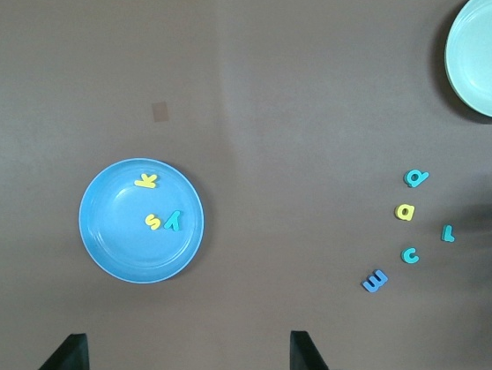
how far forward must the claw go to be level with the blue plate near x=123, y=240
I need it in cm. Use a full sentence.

The approach depth from the fingertips to the blue plate near x=123, y=240 is about 39.6 cm.

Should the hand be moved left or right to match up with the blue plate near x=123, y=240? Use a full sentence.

Compared with the jaws, the blue plate near x=123, y=240 is off to the left.

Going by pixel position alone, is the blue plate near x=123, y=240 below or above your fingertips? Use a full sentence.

In the image, the blue plate near x=123, y=240 is above the fingertips.

